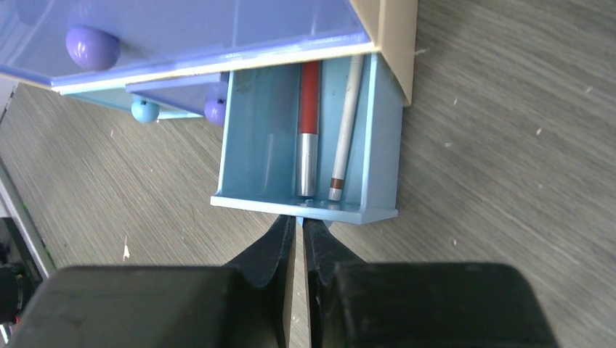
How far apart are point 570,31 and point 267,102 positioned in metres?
0.157

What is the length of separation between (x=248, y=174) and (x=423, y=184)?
99mm

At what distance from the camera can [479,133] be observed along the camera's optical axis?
16.9 centimetres

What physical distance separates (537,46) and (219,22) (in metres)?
0.158

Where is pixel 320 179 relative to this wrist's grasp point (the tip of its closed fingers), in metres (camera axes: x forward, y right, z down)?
(0.051, 0.014, -0.017)

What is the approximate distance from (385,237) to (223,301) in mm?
163

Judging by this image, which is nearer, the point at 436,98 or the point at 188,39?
the point at 188,39

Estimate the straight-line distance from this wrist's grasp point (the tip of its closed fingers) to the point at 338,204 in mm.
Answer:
33

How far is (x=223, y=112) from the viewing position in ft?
0.650

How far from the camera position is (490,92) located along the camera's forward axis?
0.551 ft

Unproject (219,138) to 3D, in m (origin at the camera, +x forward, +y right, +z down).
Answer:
(0.253, -0.068, -0.032)

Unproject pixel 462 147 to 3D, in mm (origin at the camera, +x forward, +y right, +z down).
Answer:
(173, 87, -17)

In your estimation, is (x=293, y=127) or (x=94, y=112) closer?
(x=293, y=127)

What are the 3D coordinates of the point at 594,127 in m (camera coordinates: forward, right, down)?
(0.147, 0.138, -0.024)

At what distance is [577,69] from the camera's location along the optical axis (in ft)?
0.498

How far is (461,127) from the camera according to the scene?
6.83 inches

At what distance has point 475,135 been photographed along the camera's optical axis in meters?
0.170

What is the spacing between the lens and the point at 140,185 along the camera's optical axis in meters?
0.293

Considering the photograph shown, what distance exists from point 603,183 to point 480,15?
105 millimetres

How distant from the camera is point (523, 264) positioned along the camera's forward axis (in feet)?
0.513

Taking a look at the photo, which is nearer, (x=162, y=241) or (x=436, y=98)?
(x=436, y=98)

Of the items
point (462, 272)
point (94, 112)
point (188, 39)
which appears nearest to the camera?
point (462, 272)

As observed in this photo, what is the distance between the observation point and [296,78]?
19.6cm

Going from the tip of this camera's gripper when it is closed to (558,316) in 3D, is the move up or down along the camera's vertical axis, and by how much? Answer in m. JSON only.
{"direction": "down", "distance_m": 0.048}

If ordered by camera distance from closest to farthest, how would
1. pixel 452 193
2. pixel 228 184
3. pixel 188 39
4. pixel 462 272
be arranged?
pixel 462 272 < pixel 188 39 < pixel 228 184 < pixel 452 193

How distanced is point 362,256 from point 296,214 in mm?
82

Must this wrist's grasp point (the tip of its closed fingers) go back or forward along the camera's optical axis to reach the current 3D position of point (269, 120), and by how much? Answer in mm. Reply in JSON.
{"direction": "forward", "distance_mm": 27}
